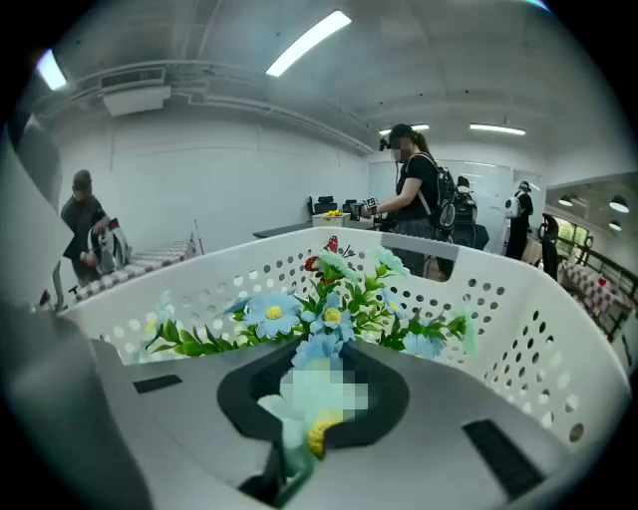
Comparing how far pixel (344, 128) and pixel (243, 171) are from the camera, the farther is pixel (344, 128).
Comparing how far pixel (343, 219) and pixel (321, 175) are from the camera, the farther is pixel (321, 175).
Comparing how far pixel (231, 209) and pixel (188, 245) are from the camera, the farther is pixel (231, 209).
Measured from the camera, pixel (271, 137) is 2.48 m away.
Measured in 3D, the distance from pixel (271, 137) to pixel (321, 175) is 1.50 m.
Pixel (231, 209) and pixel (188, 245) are 1.54 m apart.
